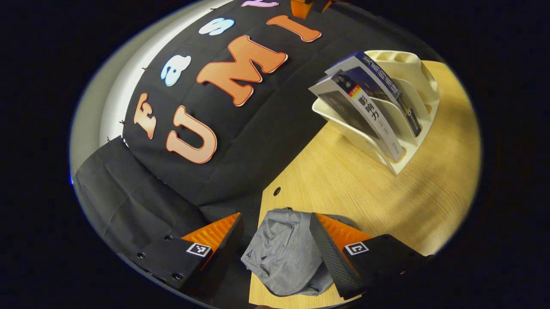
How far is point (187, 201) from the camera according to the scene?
0.915m

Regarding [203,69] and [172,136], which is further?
[172,136]

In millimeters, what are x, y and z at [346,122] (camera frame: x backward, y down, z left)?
(-346, -115, -208)

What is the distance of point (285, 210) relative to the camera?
48.1cm

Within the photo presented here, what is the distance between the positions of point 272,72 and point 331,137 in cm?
48.0

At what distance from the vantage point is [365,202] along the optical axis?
268 millimetres

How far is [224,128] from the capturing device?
0.704 m

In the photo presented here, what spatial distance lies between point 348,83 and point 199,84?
0.743 m

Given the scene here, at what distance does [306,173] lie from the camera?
609 millimetres

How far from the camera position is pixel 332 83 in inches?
7.64

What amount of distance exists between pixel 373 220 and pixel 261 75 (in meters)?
0.794

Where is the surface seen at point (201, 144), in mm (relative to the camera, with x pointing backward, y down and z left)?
(-741, -84, 436)

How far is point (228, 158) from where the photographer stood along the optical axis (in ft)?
2.585

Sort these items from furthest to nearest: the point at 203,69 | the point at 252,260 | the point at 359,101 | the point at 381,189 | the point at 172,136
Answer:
1. the point at 172,136
2. the point at 203,69
3. the point at 252,260
4. the point at 381,189
5. the point at 359,101

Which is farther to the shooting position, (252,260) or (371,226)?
(252,260)

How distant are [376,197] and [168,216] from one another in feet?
3.747

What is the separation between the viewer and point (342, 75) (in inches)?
6.76

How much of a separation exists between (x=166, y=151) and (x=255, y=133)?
64.3cm

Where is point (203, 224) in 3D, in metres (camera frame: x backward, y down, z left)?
(-0.834, 0.587, 0.540)

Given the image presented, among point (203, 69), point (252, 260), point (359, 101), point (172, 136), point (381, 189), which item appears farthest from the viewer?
point (172, 136)

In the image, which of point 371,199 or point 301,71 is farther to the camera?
point 301,71

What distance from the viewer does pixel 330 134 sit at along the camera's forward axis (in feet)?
2.091

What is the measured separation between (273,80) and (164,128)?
75.1 centimetres
